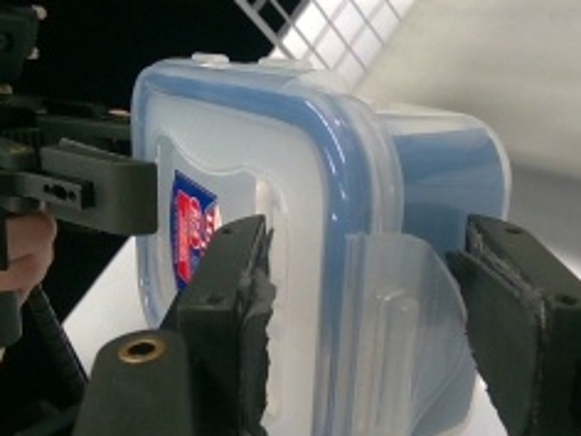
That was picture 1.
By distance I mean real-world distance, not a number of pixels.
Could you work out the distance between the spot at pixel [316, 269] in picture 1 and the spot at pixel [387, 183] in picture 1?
Best guess: 2 cm.
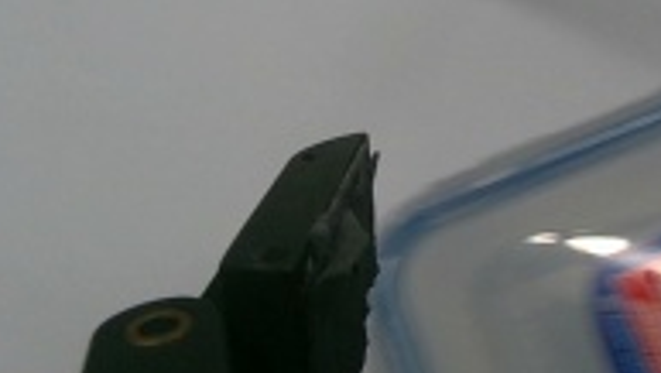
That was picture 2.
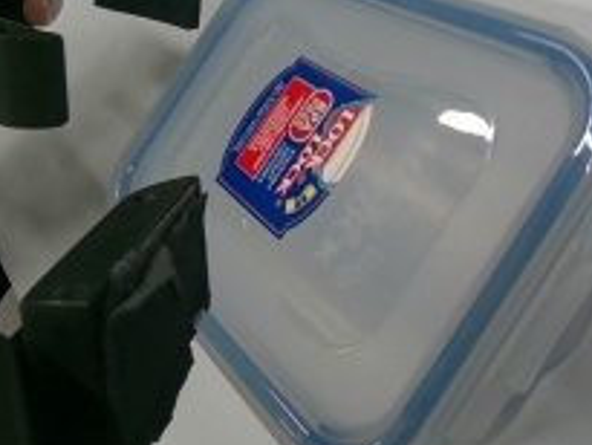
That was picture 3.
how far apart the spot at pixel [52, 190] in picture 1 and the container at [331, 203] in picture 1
It comes to 12 cm.
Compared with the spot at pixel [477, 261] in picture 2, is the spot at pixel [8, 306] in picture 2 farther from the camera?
Yes.
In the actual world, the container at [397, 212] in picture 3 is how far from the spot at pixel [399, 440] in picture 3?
I'd say 4 cm.
